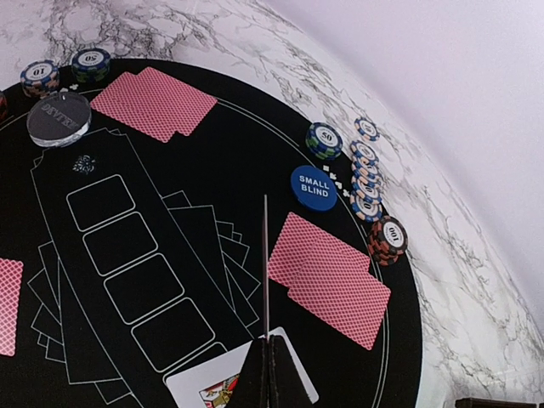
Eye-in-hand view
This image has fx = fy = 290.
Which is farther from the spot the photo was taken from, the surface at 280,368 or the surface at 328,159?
The surface at 328,159

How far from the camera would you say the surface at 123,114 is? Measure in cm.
Approx. 23.3 cm

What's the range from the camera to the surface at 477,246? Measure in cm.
Approx. 34.8 cm

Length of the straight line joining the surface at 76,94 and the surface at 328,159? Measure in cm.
Approx. 25.4 cm

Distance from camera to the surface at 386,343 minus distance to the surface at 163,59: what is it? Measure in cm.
Approx. -7.8 cm

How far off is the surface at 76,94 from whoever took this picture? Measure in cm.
Approx. 21.5 cm

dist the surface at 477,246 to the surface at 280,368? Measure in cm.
Approx. 41.2 cm

